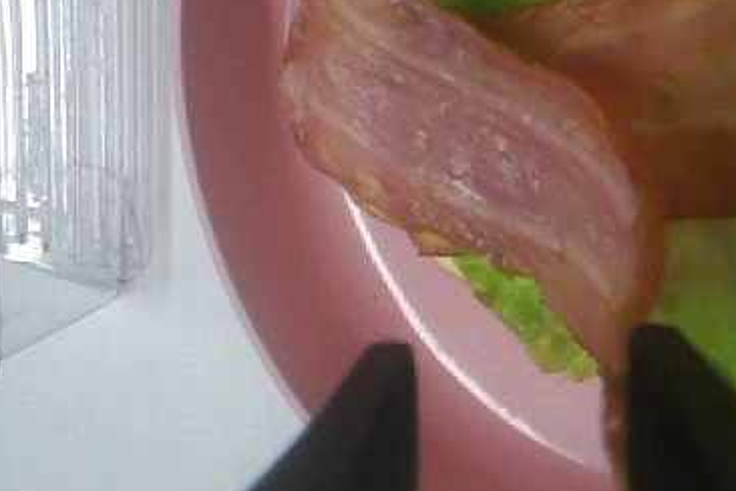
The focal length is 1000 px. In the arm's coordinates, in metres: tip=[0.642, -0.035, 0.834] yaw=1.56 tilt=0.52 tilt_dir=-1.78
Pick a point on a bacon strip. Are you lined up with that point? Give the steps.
Bacon strip: at (459, 141)
Where the gripper would land: (678, 240)
Error right in the image ≈ -0.040 m
Error up in the image ≈ 0.015 m
Image right, in the arm's axes = (cos(yaw), sin(yaw)) = (cos(1.56), sin(1.56)) = (0.011, 1.000)
Image up, in the arm's axes = (-sin(yaw), cos(yaw)) = (-1.000, 0.011)
Move = error right * image right + error up * image up = -0.040 * (0.011, 1.000) + 0.015 * (-1.000, 0.011) = (-0.015, -0.040) m
New position = tip + move = (0.642, -0.035) + (-0.015, -0.040) = (0.627, -0.075) m
Length of the move = sqrt((-0.015)^2 + (-0.040)^2) = 0.043 m
Lined up (within 0.02 m)? 0.043 >= 0.02, so no
